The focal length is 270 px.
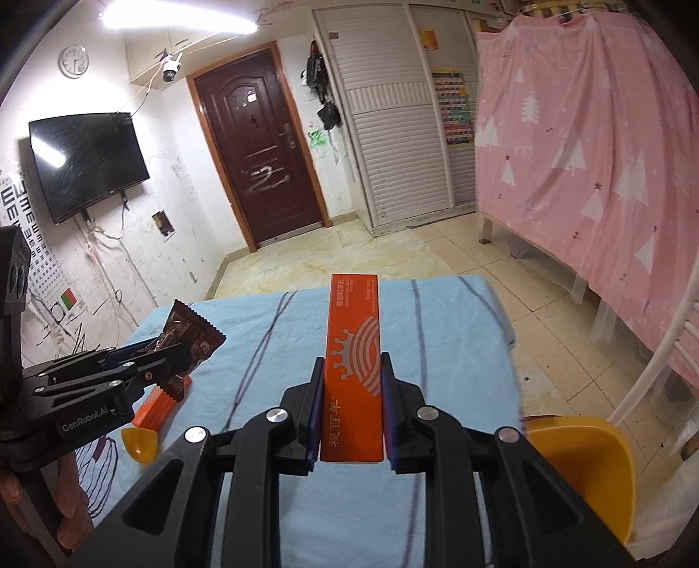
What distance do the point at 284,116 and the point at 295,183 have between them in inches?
27.69

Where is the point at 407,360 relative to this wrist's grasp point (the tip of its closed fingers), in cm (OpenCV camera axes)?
(4.8, 1.7, 9.5)

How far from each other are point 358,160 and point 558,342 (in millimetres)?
1767

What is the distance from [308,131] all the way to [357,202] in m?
0.846

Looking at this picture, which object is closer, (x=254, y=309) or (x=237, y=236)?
(x=254, y=309)

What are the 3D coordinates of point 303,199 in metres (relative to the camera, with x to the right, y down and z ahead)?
(-0.473, -0.988, 2.537)

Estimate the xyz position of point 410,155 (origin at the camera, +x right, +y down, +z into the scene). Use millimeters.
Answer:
(466, -1125, 1875)

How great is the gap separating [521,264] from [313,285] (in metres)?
1.410

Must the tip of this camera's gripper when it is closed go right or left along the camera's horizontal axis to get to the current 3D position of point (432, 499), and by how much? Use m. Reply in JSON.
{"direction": "right", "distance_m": 0.019}

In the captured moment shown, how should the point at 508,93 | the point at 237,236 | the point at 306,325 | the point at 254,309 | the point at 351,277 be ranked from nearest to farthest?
the point at 351,277
the point at 306,325
the point at 254,309
the point at 508,93
the point at 237,236

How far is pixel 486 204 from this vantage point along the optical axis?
5.006 ft

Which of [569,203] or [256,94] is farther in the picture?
[256,94]

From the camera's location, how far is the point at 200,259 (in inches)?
81.09

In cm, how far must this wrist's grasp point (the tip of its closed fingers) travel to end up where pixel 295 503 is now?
11.1

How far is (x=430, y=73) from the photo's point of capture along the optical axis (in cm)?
148.7

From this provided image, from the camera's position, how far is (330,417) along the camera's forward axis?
0.097 metres

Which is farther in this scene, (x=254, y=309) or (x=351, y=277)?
(x=254, y=309)

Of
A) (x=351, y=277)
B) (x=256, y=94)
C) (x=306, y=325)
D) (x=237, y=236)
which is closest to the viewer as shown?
(x=351, y=277)

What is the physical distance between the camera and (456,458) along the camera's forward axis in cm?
5.8

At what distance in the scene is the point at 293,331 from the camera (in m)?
0.291

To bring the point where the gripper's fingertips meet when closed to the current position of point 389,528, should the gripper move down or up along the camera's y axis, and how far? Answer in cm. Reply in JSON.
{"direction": "down", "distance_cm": 10.2}

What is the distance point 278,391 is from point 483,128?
178.0 cm

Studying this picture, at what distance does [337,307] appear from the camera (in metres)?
0.125

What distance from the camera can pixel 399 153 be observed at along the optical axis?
6.086 feet

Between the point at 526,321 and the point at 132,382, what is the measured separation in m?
1.408

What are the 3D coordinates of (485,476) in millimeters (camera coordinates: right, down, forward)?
(40, 54, 60)

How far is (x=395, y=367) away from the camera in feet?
0.728
